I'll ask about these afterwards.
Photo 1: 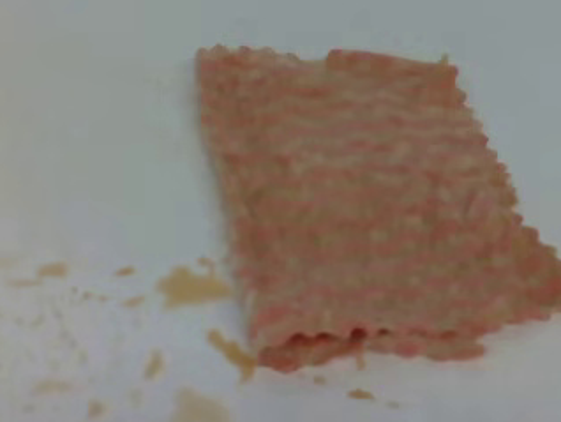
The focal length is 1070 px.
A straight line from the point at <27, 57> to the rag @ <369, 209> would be 188 mm long.
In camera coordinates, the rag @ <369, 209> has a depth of 402 mm.
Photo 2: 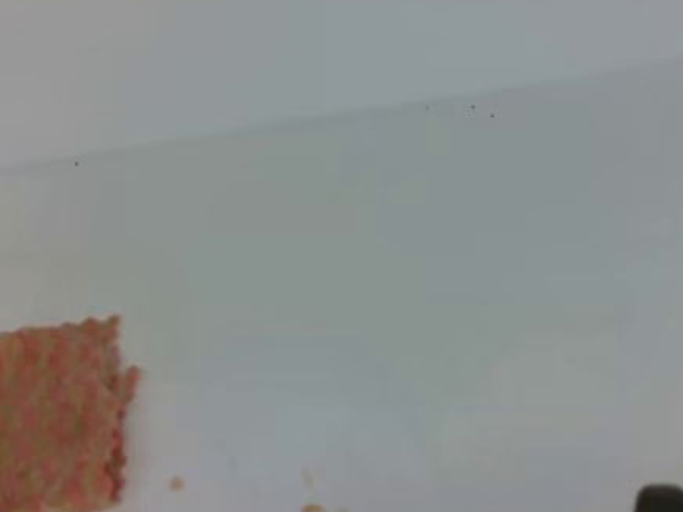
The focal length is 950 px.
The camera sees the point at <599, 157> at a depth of 505 mm.
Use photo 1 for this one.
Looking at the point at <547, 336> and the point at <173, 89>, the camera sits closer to the point at <547, 336>.
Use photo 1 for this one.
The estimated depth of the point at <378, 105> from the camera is 460 mm.
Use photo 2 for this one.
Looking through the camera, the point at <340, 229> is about 470 mm away.
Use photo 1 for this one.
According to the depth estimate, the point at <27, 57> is 493 mm from the camera.
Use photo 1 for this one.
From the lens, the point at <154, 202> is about 412 mm away.
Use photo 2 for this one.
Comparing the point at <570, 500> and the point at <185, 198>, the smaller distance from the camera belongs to the point at <570, 500>.
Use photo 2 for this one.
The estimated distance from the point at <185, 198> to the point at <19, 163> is 122 mm.
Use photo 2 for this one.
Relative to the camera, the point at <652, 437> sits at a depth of 339 mm.
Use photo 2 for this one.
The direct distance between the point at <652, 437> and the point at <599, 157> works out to 204 mm.
